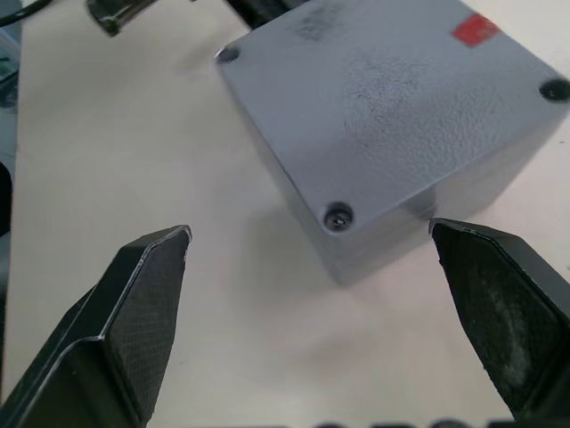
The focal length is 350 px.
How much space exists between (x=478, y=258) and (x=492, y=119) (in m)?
0.038

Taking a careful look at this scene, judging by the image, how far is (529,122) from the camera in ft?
0.289

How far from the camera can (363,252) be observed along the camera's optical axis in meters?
0.112

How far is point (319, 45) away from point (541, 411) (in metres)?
0.108

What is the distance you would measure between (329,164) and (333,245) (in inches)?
0.86

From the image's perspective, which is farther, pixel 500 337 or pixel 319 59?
pixel 319 59

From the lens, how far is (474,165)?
3.55 inches

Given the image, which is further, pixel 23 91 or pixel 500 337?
pixel 23 91

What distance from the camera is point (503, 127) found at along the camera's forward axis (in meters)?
0.089

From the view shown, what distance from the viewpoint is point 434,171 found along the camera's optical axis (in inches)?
3.46

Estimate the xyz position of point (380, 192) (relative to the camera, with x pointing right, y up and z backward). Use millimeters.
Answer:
(24, 5, -89)

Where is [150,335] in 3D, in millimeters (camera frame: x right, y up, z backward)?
(-28, -25, -71)

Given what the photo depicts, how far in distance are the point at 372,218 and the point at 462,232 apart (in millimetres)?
22

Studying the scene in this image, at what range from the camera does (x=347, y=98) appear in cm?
10.2

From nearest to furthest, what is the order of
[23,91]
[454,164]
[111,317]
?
[111,317]
[454,164]
[23,91]

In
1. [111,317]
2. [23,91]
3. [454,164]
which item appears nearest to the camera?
[111,317]

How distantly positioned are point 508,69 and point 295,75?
0.198ft

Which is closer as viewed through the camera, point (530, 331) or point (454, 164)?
point (530, 331)

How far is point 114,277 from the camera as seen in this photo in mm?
66

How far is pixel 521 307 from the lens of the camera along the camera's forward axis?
6.4 cm

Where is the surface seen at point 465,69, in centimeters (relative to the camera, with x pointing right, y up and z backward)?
(5.1, 4.1, -9.8)

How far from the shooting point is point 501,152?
0.302 feet
